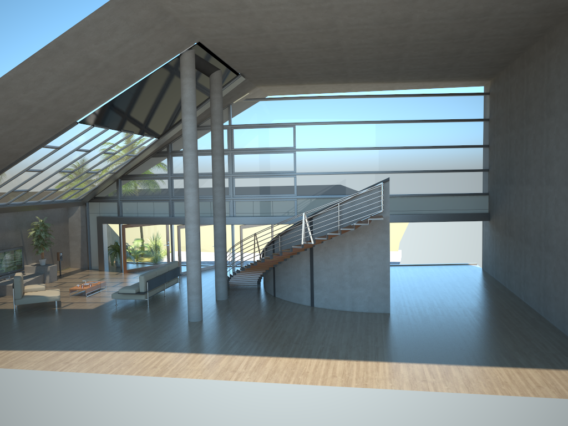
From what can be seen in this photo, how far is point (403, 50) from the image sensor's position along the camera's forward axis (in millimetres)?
13508

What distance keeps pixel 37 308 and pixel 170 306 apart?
3.91 meters

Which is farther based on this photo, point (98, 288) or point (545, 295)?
point (98, 288)

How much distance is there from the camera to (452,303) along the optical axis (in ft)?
46.2

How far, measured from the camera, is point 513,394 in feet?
26.6

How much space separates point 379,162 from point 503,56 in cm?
558

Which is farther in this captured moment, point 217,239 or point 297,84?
point 297,84

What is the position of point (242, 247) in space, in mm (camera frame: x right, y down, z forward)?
(-1573, 1303, 18481)

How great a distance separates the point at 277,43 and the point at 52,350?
29.6 ft

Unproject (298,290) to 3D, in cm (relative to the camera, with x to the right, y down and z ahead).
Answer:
(43, 226, 1434)

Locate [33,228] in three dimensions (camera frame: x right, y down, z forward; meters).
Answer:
(-9.29, 0.59, 18.21)

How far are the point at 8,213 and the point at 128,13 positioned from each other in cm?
1145

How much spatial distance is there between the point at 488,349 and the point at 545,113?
6.19 m

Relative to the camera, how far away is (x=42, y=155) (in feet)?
45.2

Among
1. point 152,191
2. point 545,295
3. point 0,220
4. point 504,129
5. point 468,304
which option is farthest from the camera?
point 152,191

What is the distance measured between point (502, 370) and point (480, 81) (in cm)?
1231

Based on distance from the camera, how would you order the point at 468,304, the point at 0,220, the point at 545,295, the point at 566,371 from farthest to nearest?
the point at 0,220 → the point at 468,304 → the point at 545,295 → the point at 566,371

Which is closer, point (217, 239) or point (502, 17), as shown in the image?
point (502, 17)

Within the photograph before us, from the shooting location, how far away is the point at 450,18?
10.9 meters

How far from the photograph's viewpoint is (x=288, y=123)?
18369 mm

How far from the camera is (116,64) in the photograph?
11.2 meters

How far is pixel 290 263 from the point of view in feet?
47.6

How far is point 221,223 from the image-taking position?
586 inches
